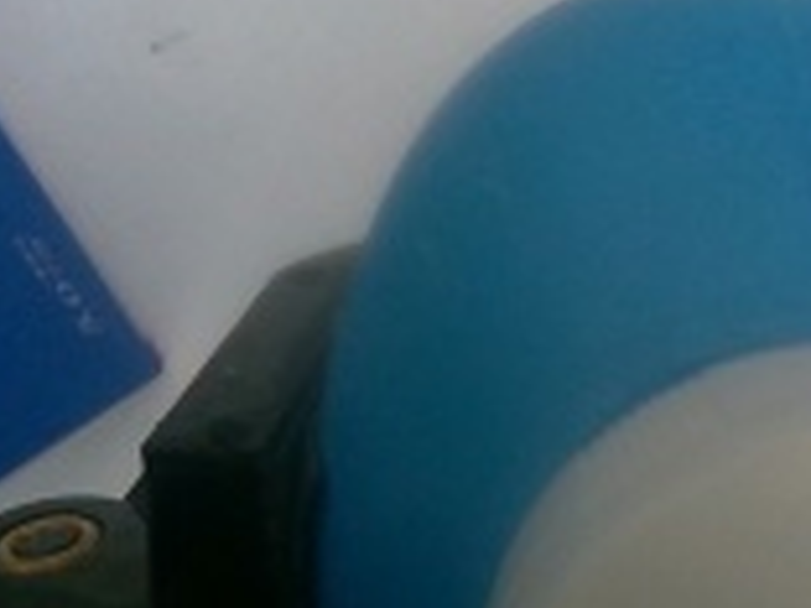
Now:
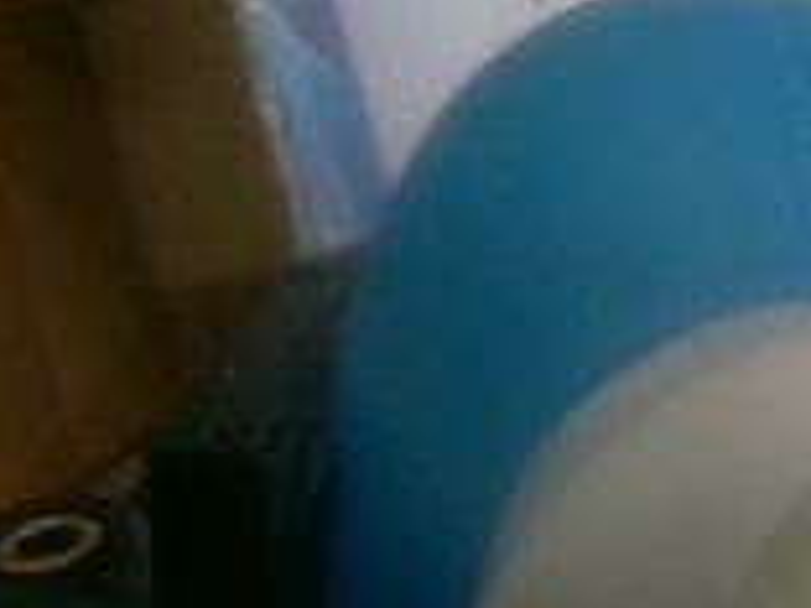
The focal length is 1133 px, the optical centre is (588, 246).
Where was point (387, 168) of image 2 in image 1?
[41, 171]
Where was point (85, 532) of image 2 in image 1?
on the gripper
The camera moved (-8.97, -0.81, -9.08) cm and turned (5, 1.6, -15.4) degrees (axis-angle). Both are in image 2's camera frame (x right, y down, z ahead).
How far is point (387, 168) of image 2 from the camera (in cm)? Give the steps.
Match in image 1: (41, 171)
Lens distortion: small
Without the rotation = (41, 171) rotated by (-5, -1.6, 15.4) degrees = (33, 121)
Disparity in x = 33 − 387 = -354 px
Pixels from centre = 33 − 588 = -555 px
Depth = (focal length × move right − pixels from centre × move ahead) ÷ disparity = (1133 × (-8.97) − (-555) × (-9.08)) ÷ (-354) = (-10163.01 − 5039.4) ÷ (-354) = -15202.41 ÷ (-354) = 42.9 cm
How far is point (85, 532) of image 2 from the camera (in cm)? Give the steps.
Match in image 1: it moves with the camera, so can't triangulate
Estimated depth ≈ 7.2 cm
